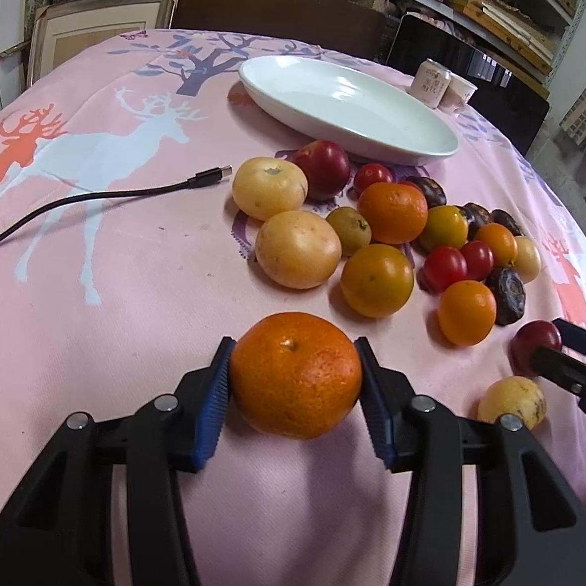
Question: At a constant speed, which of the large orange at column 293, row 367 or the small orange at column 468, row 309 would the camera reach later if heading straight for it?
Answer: The small orange.

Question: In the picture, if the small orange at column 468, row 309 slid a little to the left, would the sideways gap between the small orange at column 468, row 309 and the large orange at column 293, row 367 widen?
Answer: No.

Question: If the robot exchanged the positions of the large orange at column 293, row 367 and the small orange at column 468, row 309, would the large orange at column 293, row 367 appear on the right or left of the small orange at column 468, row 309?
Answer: Right.

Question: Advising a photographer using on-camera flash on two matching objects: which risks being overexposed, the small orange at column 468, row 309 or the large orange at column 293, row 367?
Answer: The large orange.

